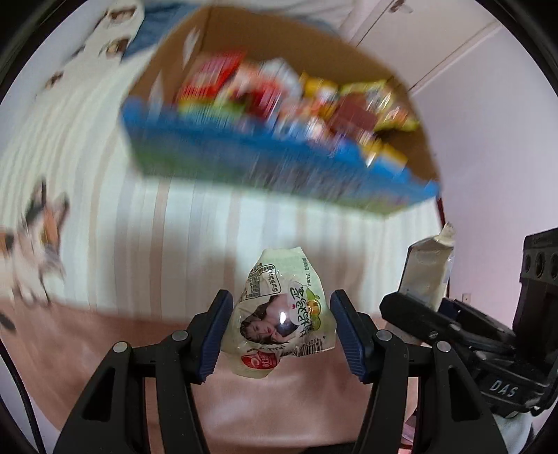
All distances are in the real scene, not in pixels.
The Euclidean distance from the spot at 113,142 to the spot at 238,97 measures 16.7 cm.
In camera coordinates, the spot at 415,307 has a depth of 13.3 cm.
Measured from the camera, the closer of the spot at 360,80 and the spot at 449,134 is the spot at 360,80.
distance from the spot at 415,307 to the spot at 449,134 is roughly 206.6 cm
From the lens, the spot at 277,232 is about 24.7 cm away.
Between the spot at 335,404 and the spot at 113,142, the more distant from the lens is the spot at 335,404.
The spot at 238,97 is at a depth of 20.7 cm.
